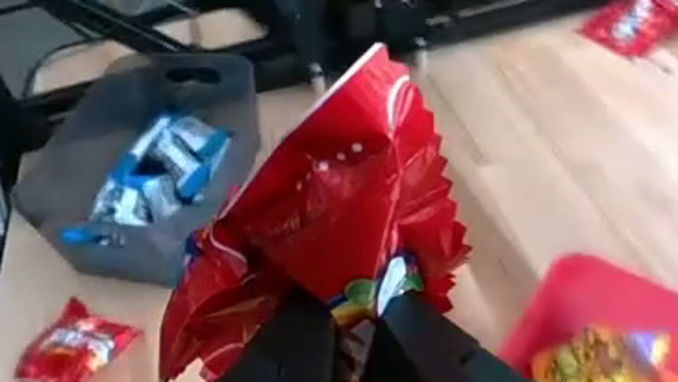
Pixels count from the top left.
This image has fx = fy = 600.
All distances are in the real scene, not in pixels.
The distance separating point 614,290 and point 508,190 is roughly 147 millimetres.
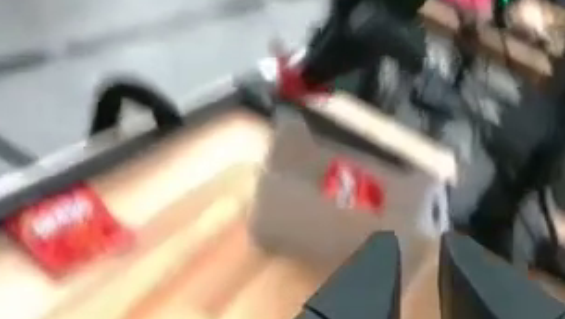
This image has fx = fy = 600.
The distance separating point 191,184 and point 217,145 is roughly 90 millimetres.
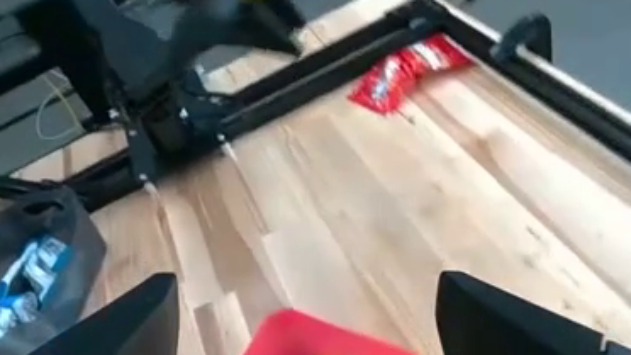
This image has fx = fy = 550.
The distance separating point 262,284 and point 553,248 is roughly 254 millimetres.
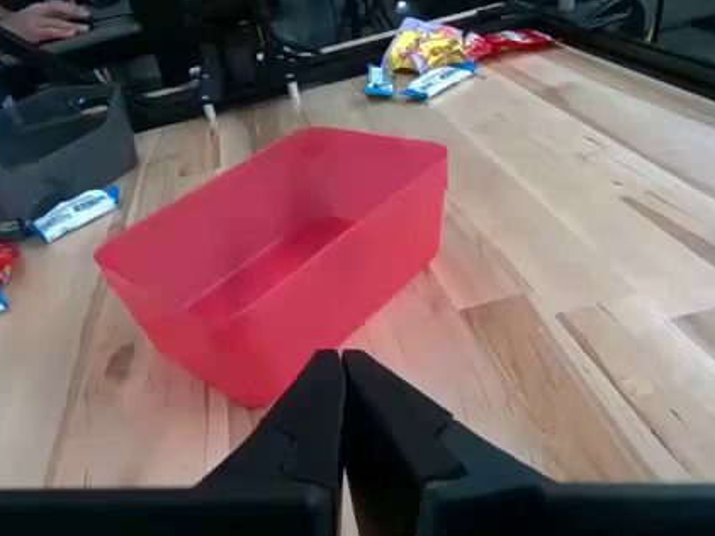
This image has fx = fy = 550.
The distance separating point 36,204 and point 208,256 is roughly 234 millimetres.
